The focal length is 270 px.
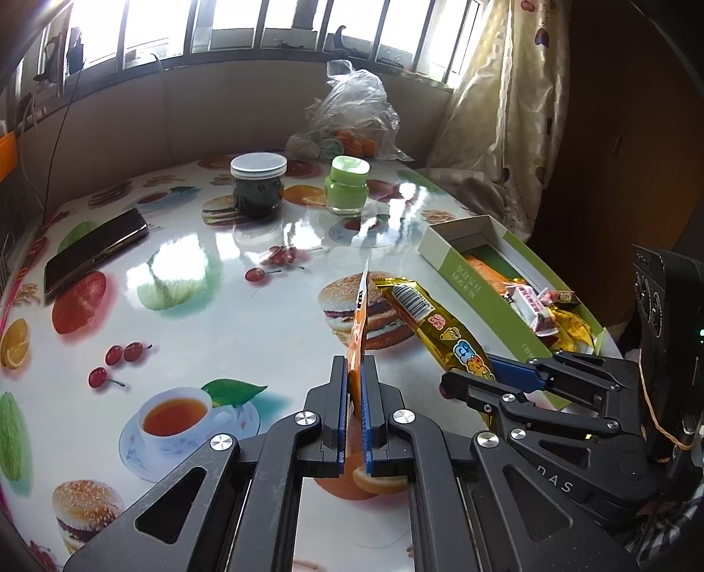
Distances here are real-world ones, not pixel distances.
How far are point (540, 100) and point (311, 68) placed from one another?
59.8cm

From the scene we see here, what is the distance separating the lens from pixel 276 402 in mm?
167

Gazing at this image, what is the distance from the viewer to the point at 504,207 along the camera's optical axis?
2.133 feet

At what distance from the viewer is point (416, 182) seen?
467 mm

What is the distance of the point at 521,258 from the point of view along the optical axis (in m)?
0.326

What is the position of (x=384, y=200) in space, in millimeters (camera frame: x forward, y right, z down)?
(389, 52, -144)

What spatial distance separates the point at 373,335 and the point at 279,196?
216mm

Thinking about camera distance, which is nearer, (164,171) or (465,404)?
(465,404)

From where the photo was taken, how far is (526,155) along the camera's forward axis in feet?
1.822

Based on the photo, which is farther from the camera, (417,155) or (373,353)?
(417,155)

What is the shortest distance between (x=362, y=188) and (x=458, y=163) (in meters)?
0.566

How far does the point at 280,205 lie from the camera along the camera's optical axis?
0.331m

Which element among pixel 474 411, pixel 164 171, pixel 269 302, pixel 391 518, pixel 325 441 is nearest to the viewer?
pixel 325 441

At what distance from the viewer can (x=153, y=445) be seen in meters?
0.122

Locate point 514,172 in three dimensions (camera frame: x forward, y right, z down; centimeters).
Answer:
(57.3, 43.9, -33.1)

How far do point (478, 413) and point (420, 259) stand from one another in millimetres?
181

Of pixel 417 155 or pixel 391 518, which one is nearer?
pixel 391 518

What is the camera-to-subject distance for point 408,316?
0.574 feet

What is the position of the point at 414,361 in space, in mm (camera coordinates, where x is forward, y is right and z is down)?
(210, 52, 53)

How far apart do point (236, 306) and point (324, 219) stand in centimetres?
16.3

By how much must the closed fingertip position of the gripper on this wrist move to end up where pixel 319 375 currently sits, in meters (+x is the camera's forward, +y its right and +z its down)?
(0.056, -0.021, 0.022)

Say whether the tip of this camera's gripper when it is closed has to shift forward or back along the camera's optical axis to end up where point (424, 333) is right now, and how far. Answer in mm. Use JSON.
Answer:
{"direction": "forward", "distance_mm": 37}

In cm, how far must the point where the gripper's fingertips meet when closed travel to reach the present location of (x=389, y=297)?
6.8

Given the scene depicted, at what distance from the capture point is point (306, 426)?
0.073m

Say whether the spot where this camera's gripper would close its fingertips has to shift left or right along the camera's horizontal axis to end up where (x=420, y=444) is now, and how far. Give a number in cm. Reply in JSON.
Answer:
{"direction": "right", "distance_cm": 2.0}

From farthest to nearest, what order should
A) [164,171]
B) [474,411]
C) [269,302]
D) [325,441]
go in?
[164,171]
[269,302]
[474,411]
[325,441]

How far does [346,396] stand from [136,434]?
157 mm
